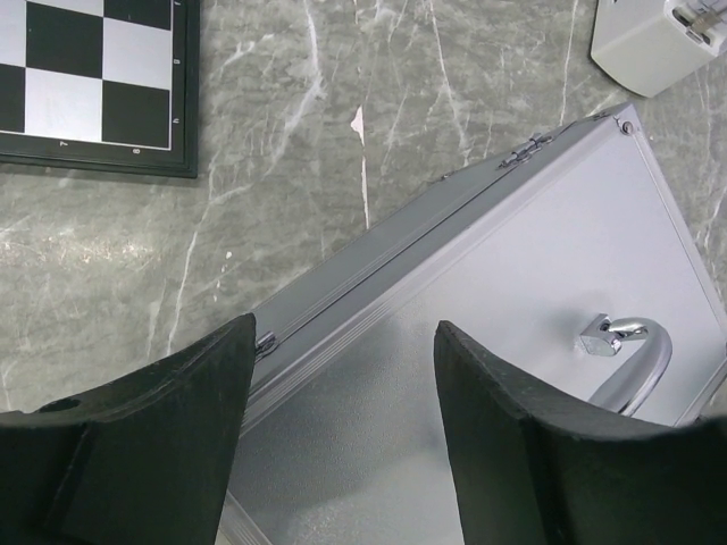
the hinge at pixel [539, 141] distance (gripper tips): 14.3 cm
